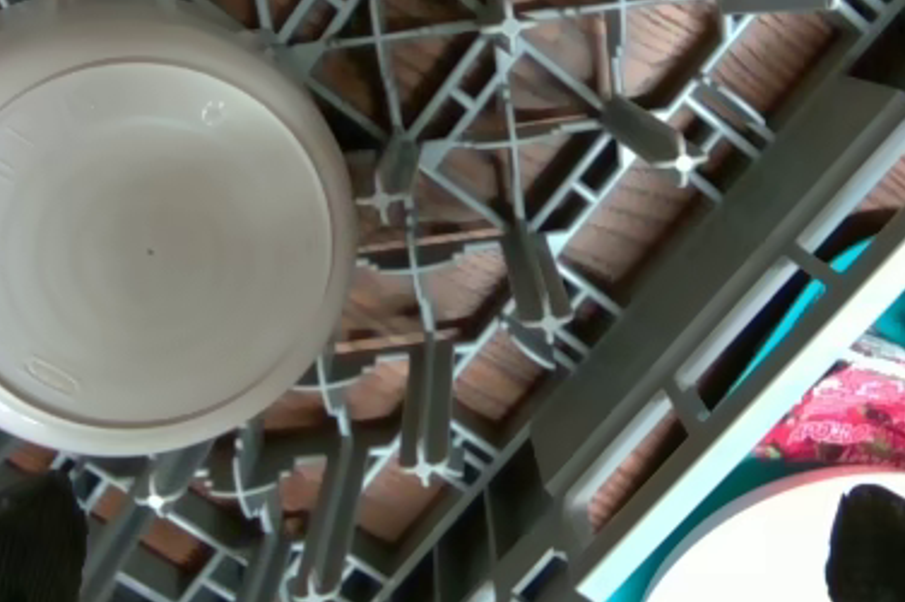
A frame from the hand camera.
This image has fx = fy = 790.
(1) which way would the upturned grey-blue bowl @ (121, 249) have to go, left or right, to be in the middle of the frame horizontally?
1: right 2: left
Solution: 1
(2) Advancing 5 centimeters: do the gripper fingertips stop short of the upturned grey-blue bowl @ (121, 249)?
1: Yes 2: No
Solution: 1
